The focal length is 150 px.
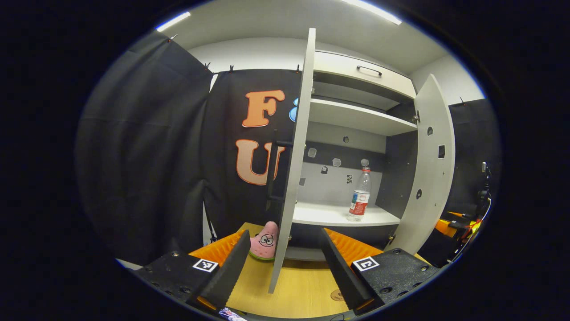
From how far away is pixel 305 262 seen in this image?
0.514m

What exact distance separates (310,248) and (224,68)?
155.5 cm

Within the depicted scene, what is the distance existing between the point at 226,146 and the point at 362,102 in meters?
0.878

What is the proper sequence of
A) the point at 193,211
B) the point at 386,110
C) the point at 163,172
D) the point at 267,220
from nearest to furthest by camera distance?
the point at 163,172, the point at 386,110, the point at 193,211, the point at 267,220

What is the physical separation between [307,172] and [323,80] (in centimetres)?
49.5

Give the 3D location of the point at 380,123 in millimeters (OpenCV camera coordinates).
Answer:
(404, -188, 480)

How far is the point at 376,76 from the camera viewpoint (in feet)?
1.247

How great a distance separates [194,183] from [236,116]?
0.576m

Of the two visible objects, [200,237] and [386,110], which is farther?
[200,237]

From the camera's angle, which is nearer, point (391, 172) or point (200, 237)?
point (391, 172)

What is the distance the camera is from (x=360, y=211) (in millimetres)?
424

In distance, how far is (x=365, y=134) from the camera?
0.667 m

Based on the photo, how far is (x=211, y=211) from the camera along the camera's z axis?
86.5cm

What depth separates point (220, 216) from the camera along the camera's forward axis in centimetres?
87.9

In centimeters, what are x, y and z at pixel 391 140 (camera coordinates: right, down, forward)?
(56.7, -13.5, 59.1)

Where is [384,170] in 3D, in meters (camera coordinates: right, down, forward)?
(0.545, 0.051, 0.639)

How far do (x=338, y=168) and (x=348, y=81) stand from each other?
470 mm

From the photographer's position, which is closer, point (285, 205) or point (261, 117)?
point (285, 205)

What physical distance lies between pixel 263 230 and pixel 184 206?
540 millimetres

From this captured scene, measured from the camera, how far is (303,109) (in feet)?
0.607

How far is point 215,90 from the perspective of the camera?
0.872 metres

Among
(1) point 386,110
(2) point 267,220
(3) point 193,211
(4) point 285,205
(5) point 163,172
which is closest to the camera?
(4) point 285,205

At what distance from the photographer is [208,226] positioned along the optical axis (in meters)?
0.905
